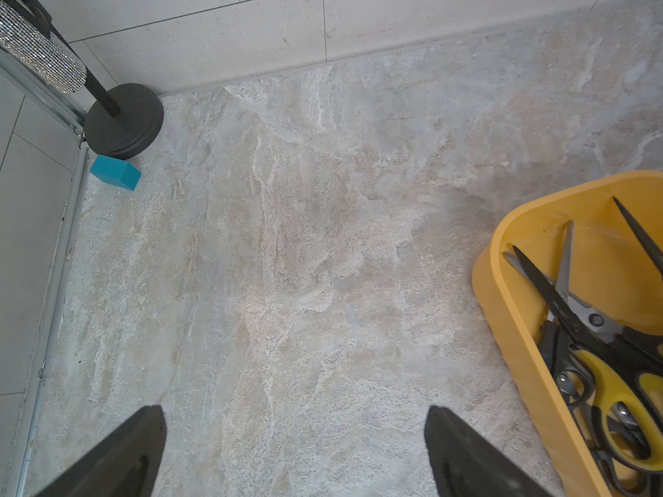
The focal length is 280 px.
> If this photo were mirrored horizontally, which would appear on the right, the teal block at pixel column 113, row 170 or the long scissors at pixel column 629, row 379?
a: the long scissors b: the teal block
b
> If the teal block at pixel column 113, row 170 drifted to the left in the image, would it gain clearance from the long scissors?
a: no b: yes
b
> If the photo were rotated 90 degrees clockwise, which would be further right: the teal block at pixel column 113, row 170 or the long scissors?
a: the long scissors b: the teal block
b
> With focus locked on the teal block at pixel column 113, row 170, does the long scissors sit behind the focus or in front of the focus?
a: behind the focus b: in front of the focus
b
